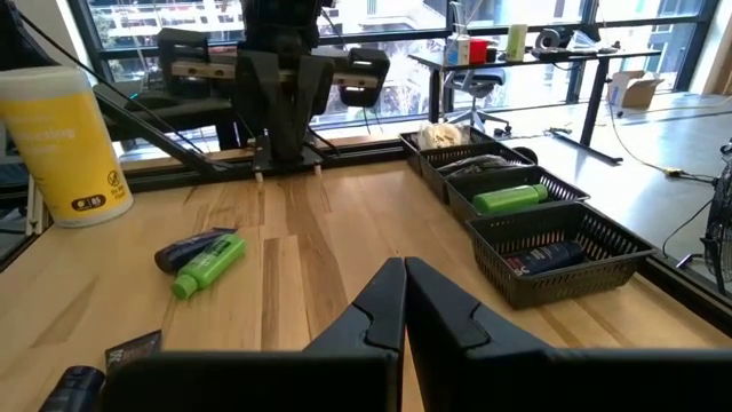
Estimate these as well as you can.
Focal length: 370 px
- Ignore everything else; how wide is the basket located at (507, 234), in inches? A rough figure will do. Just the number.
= 6
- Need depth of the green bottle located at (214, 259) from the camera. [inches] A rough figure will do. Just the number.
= 17
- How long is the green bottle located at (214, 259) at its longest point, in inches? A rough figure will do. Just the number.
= 4
